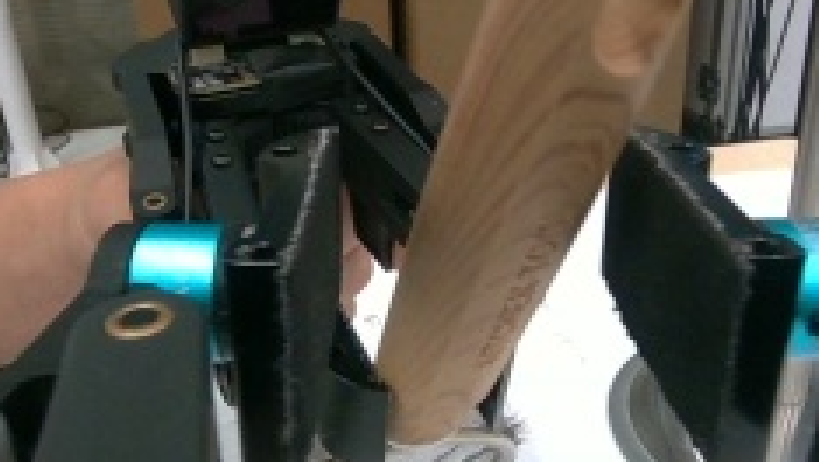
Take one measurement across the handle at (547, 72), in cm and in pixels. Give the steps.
True size ≈ 1.8 cm
Edge pixels: (476, 42), (637, 111)
Size in pixels = √((637 - 476)² + (111 - 42)²) = 175 px
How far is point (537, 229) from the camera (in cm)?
9.0
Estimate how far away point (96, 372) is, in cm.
6.1
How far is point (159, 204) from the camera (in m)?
0.16
